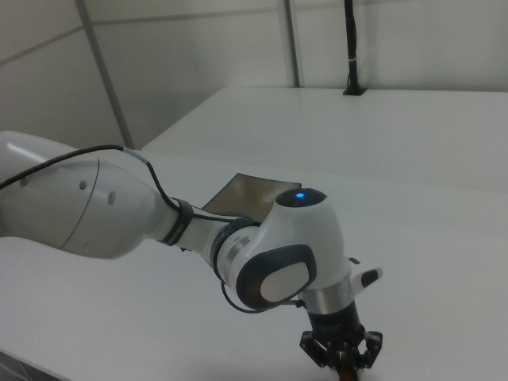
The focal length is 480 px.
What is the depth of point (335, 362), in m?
0.775
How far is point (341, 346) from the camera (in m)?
0.755
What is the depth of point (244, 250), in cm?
62.7
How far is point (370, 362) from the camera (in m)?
0.752
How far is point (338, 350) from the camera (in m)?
0.761
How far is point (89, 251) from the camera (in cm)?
50.7
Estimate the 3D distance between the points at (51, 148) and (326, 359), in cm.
54.4
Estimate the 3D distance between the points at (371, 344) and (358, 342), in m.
0.021
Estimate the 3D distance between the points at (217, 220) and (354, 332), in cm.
27.1
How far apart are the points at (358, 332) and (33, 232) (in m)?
0.487
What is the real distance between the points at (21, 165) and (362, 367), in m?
0.589
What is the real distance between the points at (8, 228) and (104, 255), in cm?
9.8
